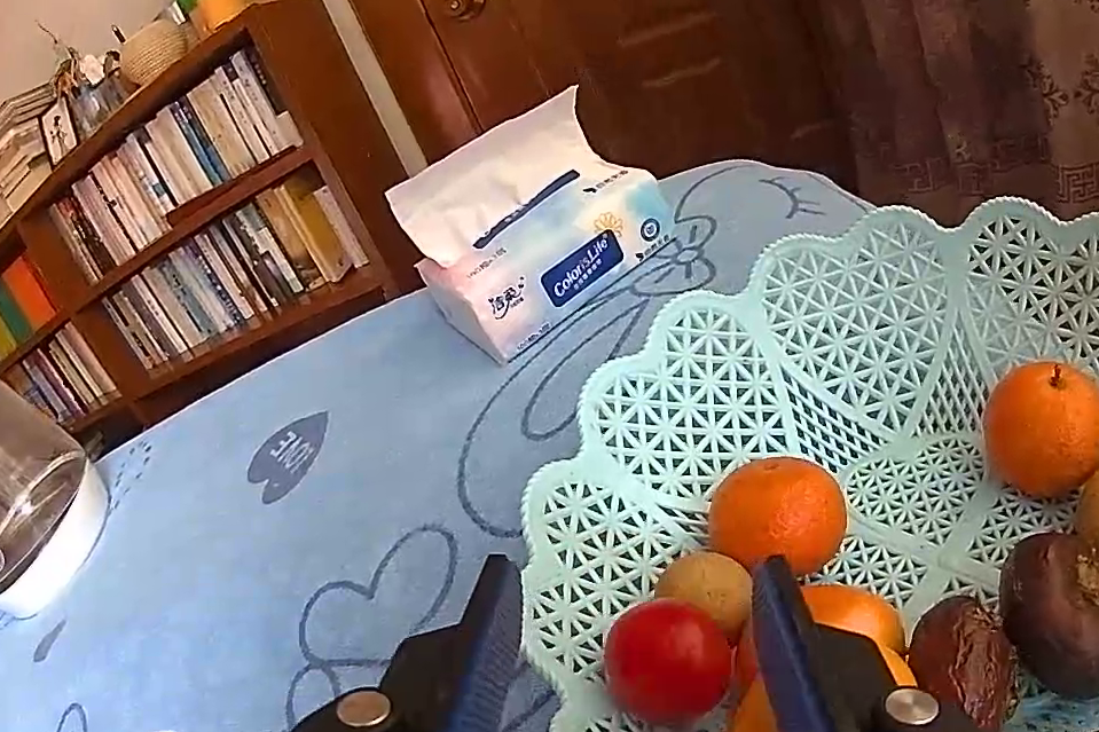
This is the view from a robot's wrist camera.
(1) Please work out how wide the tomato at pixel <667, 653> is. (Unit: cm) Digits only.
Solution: 2.8
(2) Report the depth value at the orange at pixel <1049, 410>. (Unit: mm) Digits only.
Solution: 171
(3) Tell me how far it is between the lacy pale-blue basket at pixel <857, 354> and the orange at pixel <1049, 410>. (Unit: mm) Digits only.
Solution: 79
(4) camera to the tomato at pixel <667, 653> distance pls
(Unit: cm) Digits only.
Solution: 14.6
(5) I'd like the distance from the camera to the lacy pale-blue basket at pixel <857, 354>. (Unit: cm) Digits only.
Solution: 23.8
